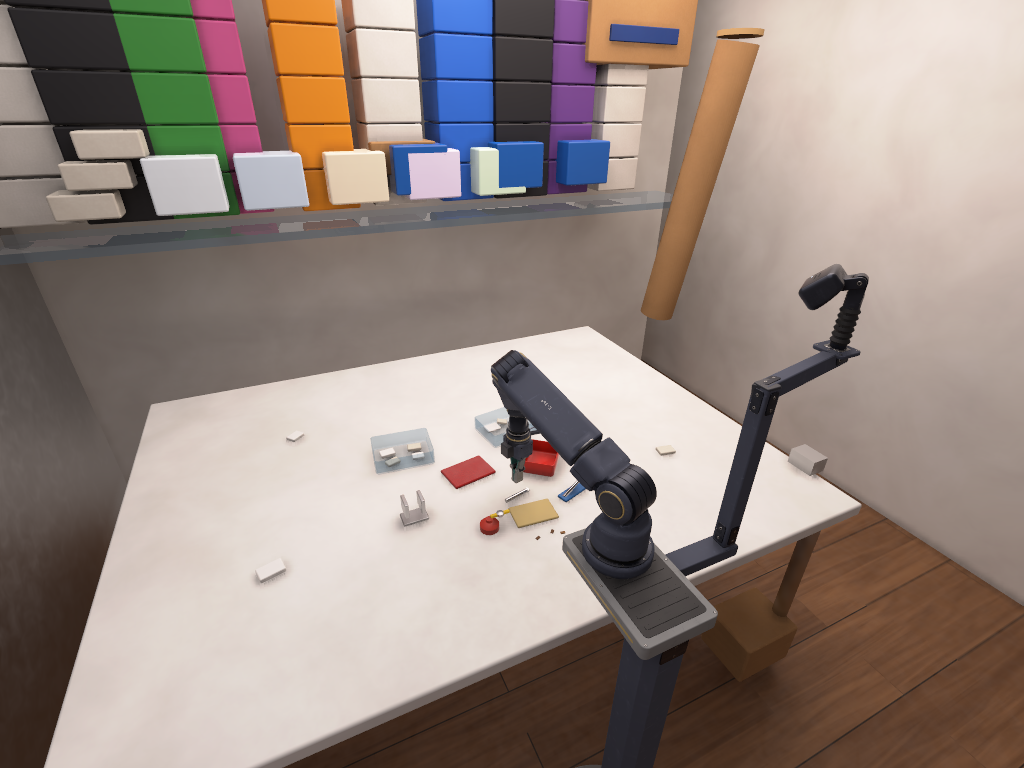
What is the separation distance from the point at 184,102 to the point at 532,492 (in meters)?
1.71

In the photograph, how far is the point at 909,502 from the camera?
2.35 m

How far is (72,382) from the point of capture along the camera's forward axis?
208.5 centimetres

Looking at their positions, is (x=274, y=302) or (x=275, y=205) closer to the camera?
(x=275, y=205)

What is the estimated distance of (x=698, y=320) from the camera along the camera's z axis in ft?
10.93

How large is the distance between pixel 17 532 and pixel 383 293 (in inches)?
63.83

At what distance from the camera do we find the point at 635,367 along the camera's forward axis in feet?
7.20

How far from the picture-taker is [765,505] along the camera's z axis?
56.88 inches

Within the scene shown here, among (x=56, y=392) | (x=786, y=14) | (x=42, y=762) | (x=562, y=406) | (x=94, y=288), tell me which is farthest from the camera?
(x=786, y=14)

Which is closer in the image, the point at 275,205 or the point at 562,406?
the point at 562,406

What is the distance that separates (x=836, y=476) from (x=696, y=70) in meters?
2.38

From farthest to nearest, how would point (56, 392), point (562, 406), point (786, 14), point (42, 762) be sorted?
point (786, 14), point (56, 392), point (42, 762), point (562, 406)

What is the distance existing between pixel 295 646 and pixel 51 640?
110.4cm

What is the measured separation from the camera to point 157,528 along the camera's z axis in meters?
1.35

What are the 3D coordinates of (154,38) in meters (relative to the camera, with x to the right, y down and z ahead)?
(-1.121, -1.084, 1.610)

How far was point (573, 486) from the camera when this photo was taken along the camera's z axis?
1.47m

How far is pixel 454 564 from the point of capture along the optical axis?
4.105 ft

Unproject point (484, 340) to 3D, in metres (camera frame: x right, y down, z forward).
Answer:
(-0.159, -0.252, 2.970)

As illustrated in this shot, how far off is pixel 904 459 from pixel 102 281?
3535mm

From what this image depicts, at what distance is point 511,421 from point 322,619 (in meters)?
0.62

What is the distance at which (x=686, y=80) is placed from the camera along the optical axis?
3.04 meters

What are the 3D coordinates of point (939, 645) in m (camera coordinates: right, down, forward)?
(1.564, 0.956, 1.878)

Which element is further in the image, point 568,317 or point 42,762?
point 568,317
